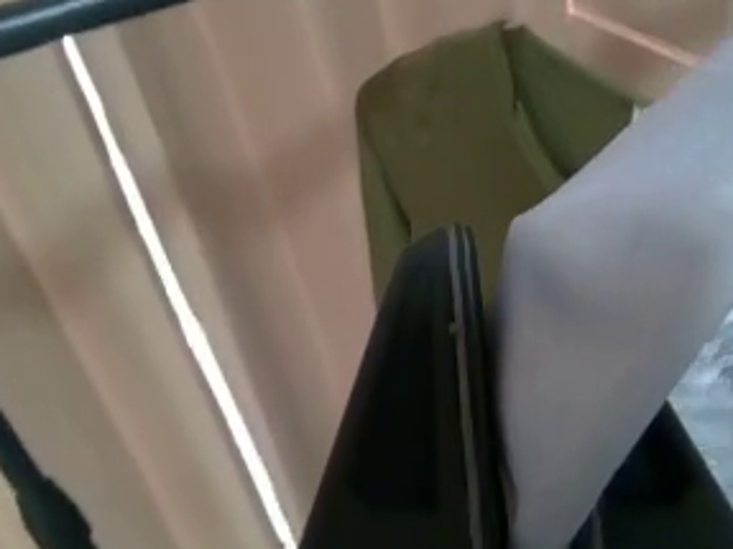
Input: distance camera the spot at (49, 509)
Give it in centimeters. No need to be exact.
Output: 55
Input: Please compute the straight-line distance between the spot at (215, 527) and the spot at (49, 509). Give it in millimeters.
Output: 471
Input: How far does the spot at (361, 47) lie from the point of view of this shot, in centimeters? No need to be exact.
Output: 74
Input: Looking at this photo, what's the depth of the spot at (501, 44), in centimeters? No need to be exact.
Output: 56
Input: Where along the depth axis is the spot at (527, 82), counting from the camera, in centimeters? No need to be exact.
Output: 56
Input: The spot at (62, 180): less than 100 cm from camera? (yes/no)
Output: yes
